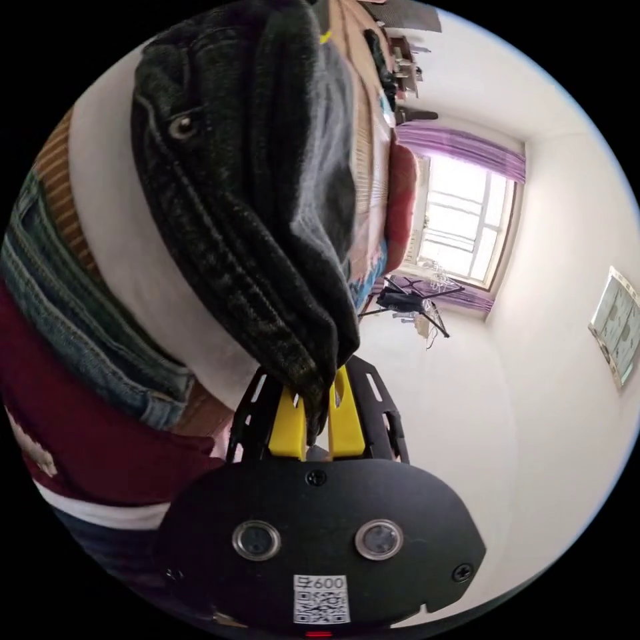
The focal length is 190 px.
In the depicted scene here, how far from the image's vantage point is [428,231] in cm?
318.0

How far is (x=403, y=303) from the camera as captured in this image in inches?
82.34

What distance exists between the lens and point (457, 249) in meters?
3.091

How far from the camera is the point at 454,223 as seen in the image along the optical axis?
2855 mm

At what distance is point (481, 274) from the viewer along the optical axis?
3087 millimetres

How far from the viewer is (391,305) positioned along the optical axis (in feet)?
6.787

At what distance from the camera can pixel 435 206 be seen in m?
2.849
